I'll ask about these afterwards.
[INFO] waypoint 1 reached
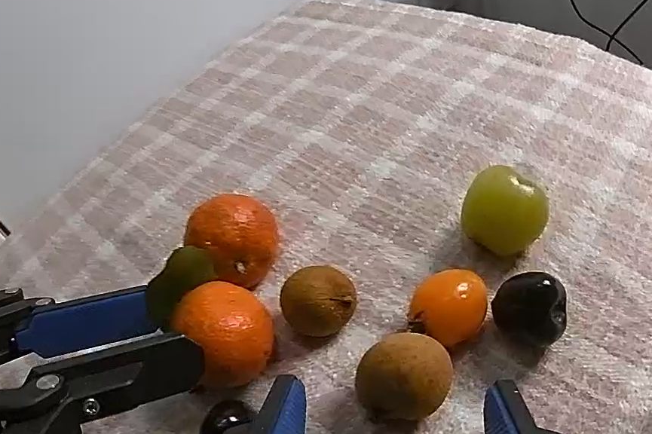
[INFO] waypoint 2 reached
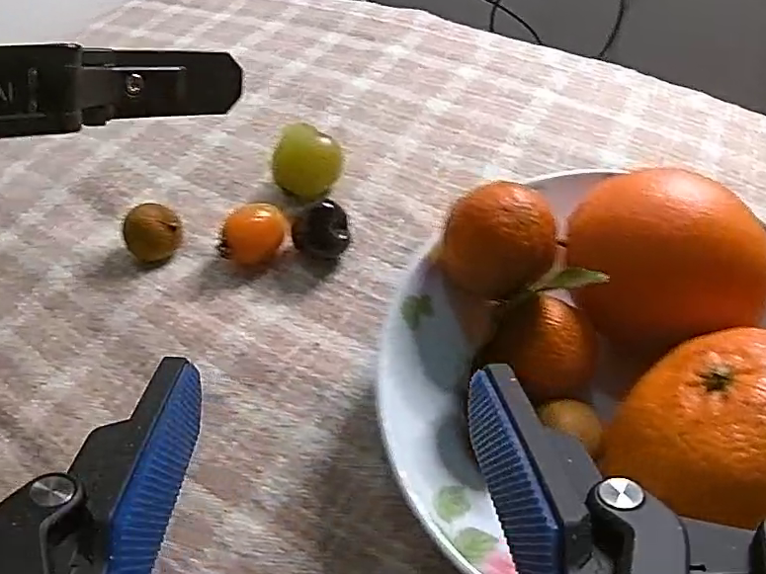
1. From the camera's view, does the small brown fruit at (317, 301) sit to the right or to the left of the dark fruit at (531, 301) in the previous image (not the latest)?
left
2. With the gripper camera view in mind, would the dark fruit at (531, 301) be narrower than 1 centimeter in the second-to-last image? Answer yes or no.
No.
